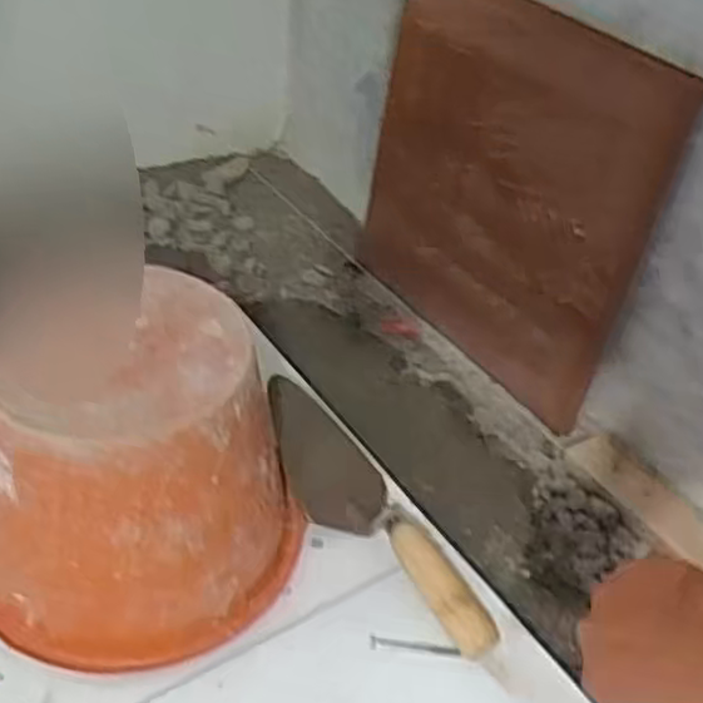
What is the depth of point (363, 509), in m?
0.736
